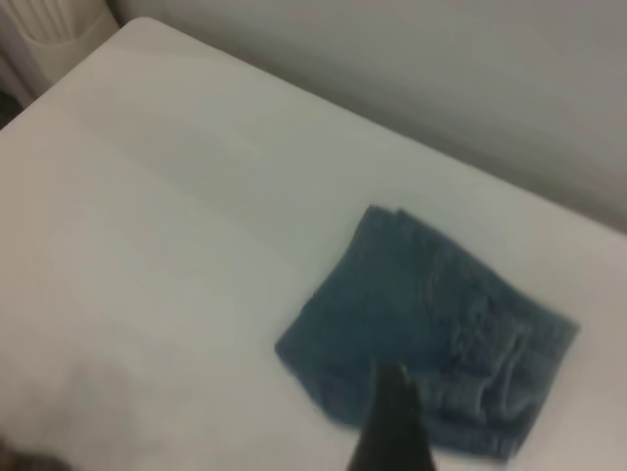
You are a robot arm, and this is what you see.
What's the range from the camera to the spot at pixel (439, 444), in cm?
9.1 cm
Estimate depth: the pants at (421, 324). (Unit: cm)
64.9 cm
Pick the farther one: the spot at pixel (423, 201) or the spot at pixel (262, 441).
the spot at pixel (423, 201)
Can you tell me whether the spot at pixel (145, 18) or the spot at pixel (433, 314) is closer to the camera?
the spot at pixel (433, 314)
I want to know how far the spot at pixel (277, 331) is from the camera. (Unit: cm)
68.0 cm
I want to know how far the spot at pixel (492, 267) is from the camera. (Unit: cm)
69.1 cm
